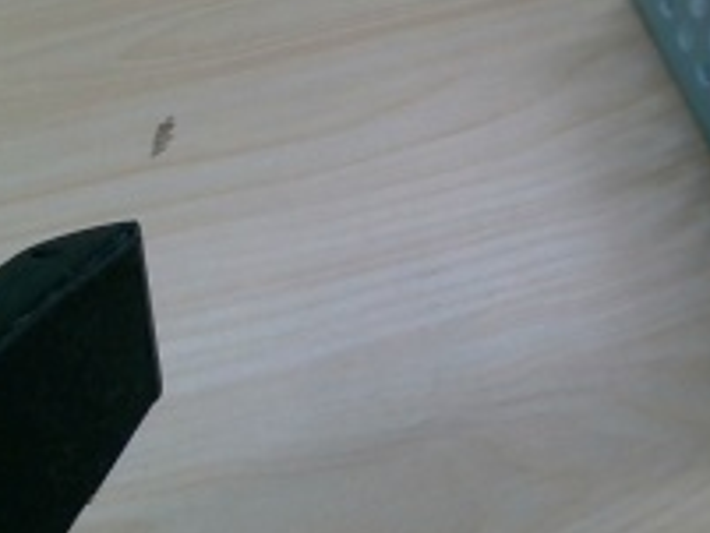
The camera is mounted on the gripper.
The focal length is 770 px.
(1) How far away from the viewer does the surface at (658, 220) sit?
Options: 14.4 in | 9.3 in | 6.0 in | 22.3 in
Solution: 9.3 in
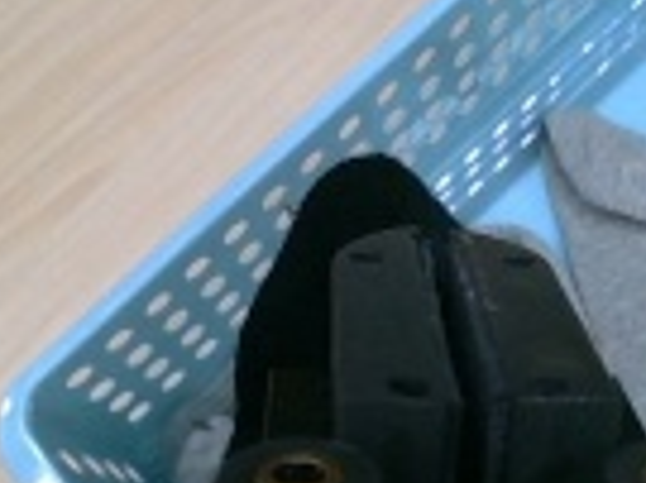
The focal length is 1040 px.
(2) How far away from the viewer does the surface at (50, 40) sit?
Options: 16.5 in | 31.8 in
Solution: 16.5 in
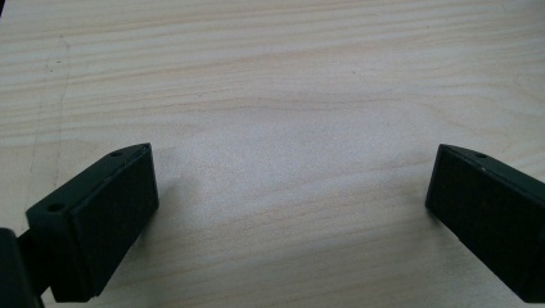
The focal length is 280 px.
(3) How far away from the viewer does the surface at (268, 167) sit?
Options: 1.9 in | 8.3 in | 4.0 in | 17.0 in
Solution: 4.0 in
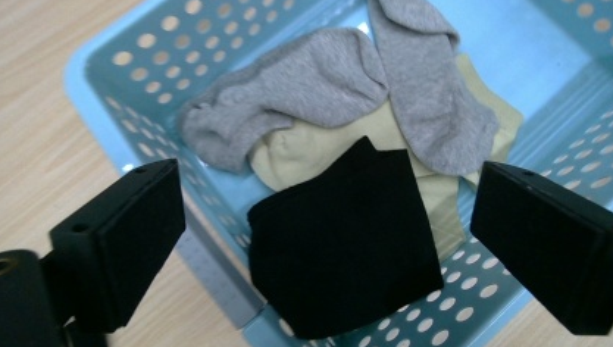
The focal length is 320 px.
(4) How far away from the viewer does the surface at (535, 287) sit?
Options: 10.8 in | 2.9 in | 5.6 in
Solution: 2.9 in
